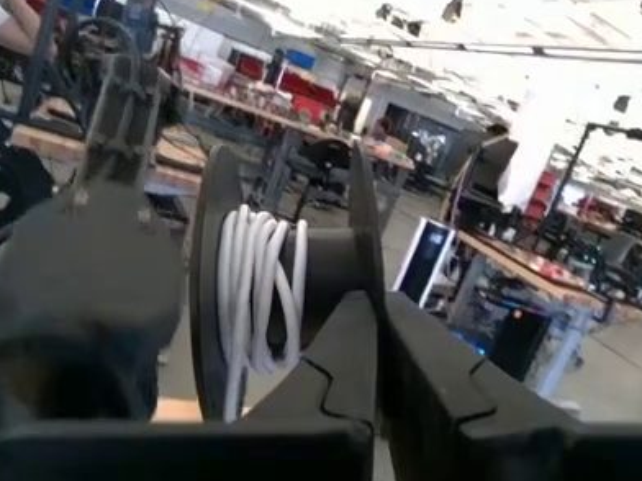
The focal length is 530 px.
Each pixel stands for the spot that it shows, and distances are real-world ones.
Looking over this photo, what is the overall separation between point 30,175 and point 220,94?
2.774m

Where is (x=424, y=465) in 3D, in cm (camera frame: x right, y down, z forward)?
(1.4, 3.0, 7.1)

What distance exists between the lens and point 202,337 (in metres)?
0.118

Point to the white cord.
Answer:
(264, 287)

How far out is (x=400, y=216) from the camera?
5222 millimetres

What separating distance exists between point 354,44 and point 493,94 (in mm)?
1490

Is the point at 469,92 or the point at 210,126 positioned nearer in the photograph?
the point at 210,126

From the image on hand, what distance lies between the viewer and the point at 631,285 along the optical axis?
308.3cm

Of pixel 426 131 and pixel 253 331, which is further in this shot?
pixel 426 131

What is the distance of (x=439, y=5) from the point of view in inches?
200.99

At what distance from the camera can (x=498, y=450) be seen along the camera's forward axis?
0.165 feet

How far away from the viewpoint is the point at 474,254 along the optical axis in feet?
11.655

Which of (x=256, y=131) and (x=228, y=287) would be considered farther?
(x=256, y=131)

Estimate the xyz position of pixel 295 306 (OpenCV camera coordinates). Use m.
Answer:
(-0.006, 0.015, 0.121)

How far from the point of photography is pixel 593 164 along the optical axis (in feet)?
12.895

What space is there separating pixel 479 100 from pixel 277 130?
208.6 cm

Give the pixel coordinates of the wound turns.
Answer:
(297, 313)

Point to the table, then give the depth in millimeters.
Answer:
(53, 144), 1726 millimeters

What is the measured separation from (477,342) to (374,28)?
3.420 meters

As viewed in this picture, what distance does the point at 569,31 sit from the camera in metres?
4.640
